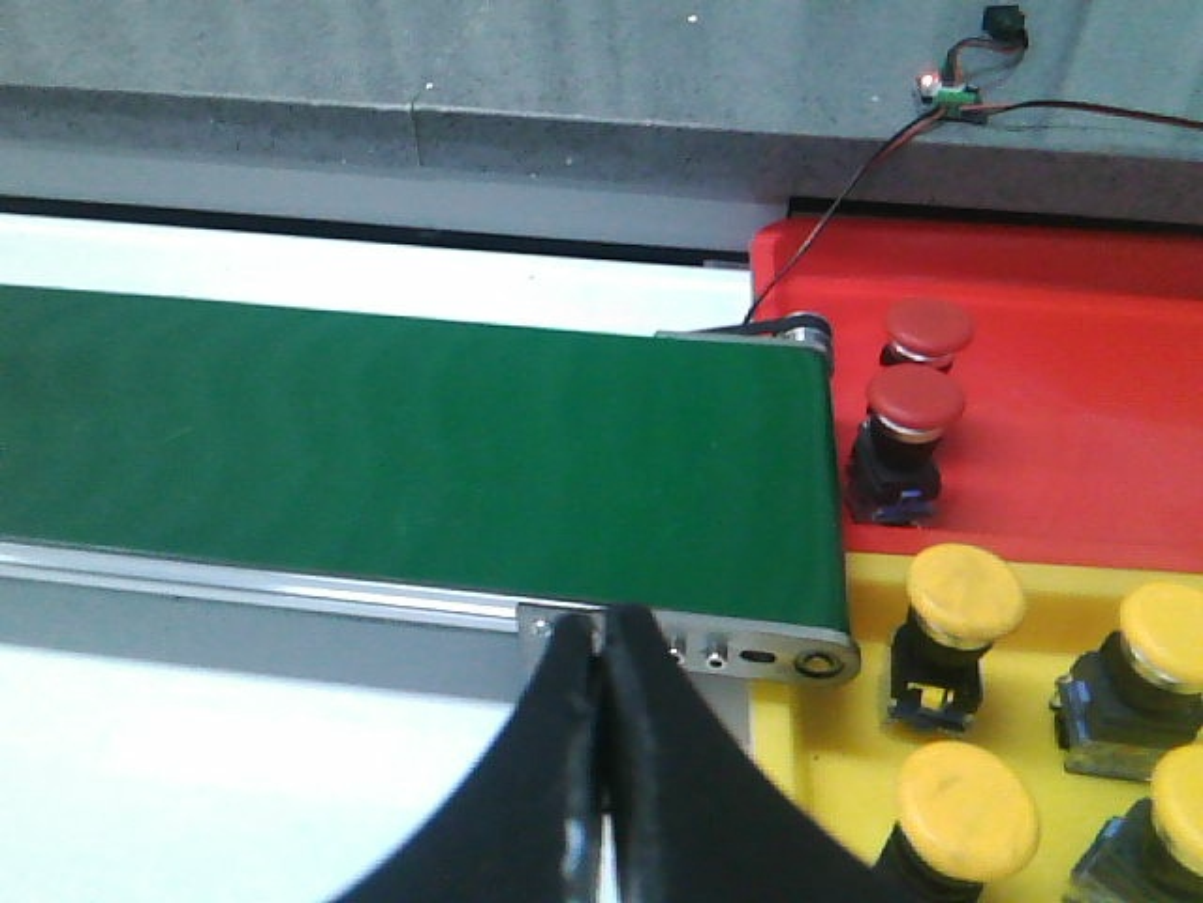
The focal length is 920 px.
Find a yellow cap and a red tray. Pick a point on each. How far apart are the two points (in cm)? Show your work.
Yellow cap: at (967, 813), depth ≈ 25.0 cm
Red tray: at (1072, 459), depth ≈ 45.4 cm
Difference in the image plane ≈ 15.9 cm
Depth difference = 45.4 - 25.0 = 20.4 cm
Straight-line distance = √(difference in the image plane² + depth difference²) = √(15.9² + 20.4²) = 25.9 cm
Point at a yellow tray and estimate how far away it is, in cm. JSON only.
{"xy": [824, 744], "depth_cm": 34.5}
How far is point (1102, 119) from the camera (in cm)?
50.7
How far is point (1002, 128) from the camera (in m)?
0.502
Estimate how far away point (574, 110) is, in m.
0.524
